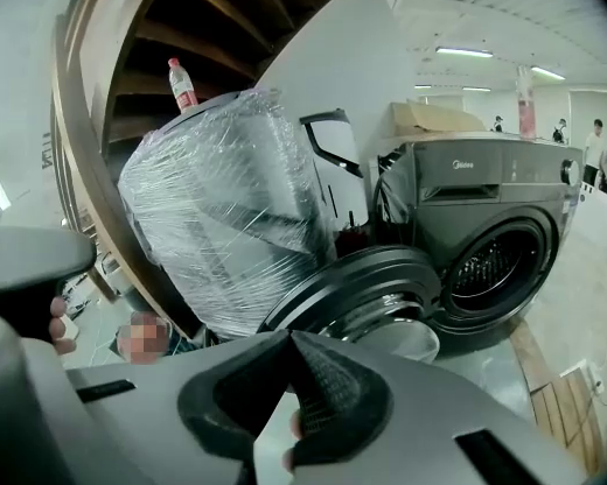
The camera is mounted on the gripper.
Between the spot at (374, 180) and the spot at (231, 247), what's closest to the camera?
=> The spot at (231, 247).
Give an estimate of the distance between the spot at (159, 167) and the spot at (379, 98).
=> About 174.2 cm.
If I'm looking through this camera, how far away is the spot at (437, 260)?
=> About 39.1 cm.
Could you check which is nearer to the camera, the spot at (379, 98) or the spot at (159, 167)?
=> The spot at (159, 167).
